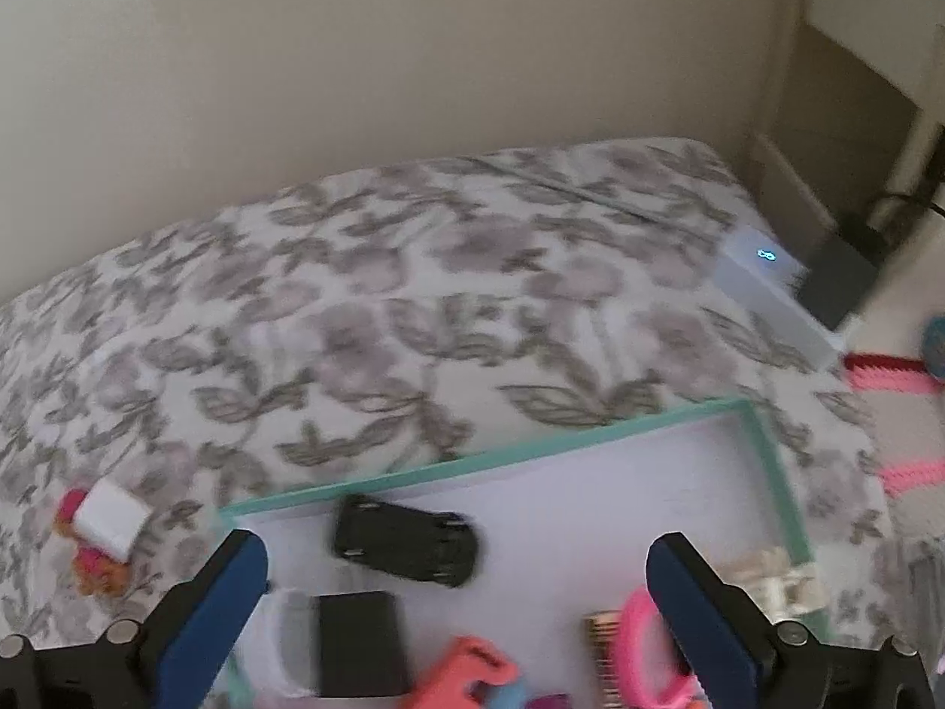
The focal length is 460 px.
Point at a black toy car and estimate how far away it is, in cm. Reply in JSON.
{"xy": [404, 539], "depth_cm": 20.7}
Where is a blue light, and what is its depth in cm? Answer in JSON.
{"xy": [767, 256], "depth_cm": 25.4}
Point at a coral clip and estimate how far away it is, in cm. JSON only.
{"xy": [449, 697], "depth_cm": 17.3}
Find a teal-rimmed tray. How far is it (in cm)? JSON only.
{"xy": [773, 464], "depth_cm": 19.7}
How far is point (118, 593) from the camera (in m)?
0.233
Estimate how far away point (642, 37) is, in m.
0.310
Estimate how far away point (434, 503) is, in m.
0.238
